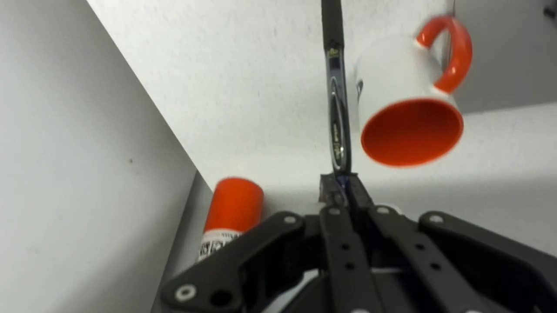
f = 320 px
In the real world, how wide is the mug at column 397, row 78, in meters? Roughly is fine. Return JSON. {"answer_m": 0.09}
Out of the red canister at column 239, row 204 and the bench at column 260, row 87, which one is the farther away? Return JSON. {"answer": "red canister"}
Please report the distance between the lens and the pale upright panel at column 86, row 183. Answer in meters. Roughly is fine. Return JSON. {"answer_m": 0.38}
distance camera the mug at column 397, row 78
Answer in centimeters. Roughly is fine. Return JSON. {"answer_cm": 27}
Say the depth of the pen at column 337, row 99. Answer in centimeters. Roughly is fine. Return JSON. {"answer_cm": 16}
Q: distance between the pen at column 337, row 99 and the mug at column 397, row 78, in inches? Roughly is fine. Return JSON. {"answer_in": 5}
